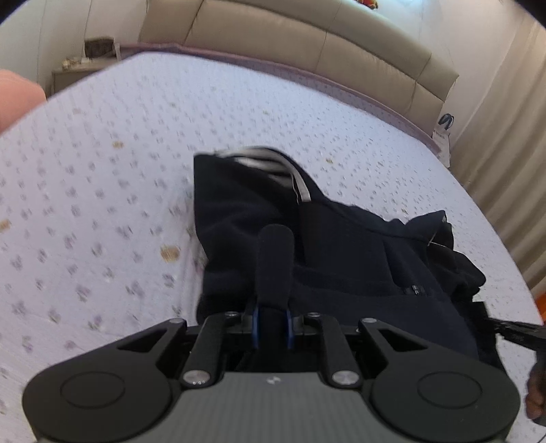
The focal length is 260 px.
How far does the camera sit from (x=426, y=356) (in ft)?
0.205

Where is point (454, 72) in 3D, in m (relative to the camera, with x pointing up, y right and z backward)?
(1.188, 1.245, -1.098)

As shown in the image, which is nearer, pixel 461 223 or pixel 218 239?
pixel 218 239

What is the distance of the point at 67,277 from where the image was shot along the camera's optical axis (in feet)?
0.576

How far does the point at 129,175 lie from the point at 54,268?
0.159 metres

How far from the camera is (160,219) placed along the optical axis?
258 millimetres

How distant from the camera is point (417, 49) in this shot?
40.17 inches

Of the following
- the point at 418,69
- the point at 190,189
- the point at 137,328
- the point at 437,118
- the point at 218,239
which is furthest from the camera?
the point at 437,118

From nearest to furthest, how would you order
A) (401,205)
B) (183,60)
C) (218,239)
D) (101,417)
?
(101,417) < (218,239) < (401,205) < (183,60)

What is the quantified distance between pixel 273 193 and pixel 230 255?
97 mm

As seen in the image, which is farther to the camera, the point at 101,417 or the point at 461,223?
the point at 461,223

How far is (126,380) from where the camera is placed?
0.053 meters

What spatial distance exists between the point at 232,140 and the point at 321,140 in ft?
0.861

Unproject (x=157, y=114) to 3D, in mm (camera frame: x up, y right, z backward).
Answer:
(259, -228, -417)

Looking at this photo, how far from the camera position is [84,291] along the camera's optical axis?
0.176 m

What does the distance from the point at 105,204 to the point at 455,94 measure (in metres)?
2.313

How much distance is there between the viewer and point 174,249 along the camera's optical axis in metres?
0.241

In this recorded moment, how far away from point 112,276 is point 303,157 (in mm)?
410

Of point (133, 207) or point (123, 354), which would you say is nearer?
point (123, 354)

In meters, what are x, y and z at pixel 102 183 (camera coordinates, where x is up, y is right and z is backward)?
(0.077, -0.211, -0.259)

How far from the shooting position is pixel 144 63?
69.6 cm

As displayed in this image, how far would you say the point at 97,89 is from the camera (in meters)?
0.439

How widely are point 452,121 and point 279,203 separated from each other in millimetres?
2222
